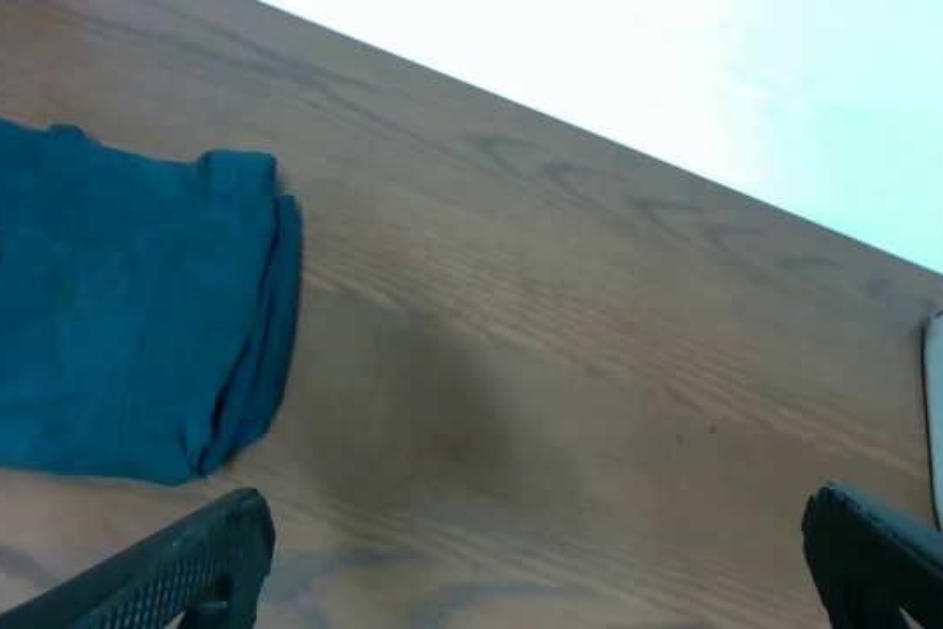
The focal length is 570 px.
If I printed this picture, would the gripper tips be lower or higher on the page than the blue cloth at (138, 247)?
lower
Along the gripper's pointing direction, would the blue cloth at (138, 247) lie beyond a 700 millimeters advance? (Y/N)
N
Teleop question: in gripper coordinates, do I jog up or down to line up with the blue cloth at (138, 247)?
down
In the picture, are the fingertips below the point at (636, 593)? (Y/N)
N
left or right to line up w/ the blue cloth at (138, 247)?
left
